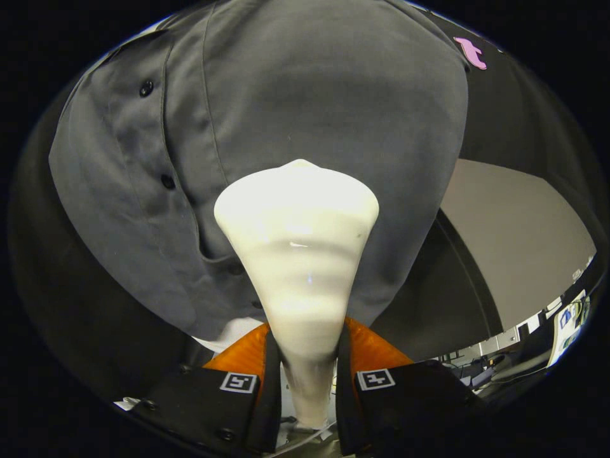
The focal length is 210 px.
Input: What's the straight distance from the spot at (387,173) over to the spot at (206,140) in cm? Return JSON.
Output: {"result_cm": 13.6}
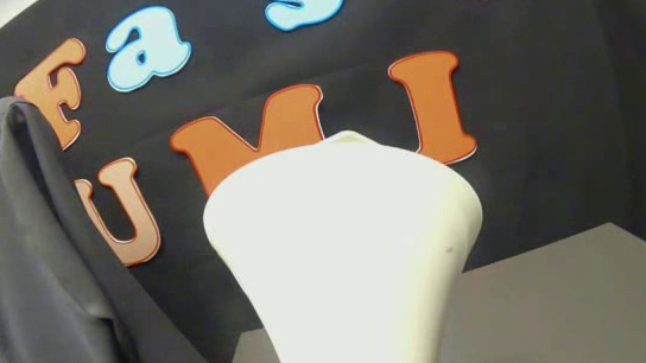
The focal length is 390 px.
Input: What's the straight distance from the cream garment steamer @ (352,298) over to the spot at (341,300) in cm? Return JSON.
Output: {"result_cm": 0.3}
